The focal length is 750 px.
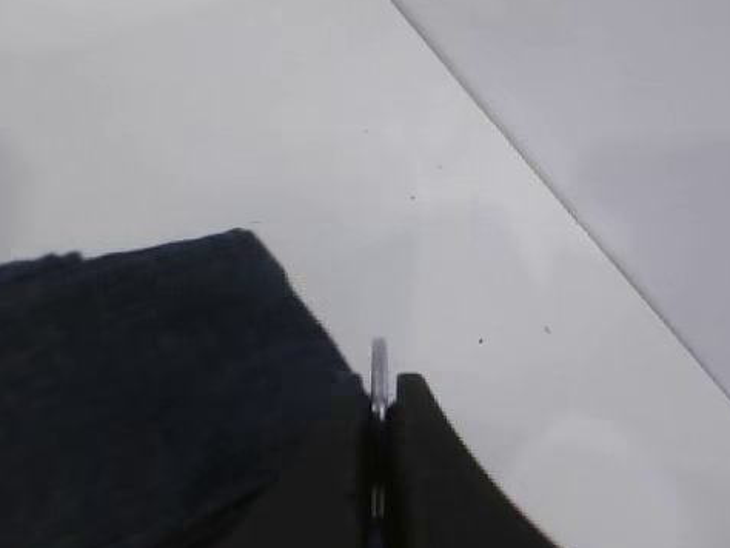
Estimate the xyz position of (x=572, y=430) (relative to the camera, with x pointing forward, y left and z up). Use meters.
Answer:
(0.332, -0.091, -0.069)

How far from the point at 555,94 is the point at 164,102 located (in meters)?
0.18

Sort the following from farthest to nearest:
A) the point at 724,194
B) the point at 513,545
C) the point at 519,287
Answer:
the point at 519,287
the point at 724,194
the point at 513,545

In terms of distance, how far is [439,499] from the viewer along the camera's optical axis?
0.08 metres

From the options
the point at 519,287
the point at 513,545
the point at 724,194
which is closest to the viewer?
the point at 513,545

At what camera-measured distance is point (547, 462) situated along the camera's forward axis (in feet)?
1.06

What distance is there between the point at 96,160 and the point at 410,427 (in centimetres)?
28.1

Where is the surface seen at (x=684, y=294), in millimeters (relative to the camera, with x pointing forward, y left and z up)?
(338, -144, -9)

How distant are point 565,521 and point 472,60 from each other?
0.21 m

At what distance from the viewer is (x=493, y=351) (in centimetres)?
33.9

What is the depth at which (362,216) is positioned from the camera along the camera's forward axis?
0.35 m

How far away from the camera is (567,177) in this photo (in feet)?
1.17

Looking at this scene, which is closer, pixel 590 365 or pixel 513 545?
pixel 513 545

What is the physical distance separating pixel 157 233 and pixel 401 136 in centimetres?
12.6

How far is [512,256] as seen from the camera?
1.178 feet

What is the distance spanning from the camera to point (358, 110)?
375mm

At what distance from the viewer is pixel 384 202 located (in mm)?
358

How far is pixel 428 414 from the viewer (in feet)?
0.33

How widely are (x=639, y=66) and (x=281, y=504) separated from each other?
0.26 metres

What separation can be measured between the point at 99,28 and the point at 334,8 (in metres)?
0.12

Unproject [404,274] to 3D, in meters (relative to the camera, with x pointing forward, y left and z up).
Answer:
(0.346, -0.018, 0.000)
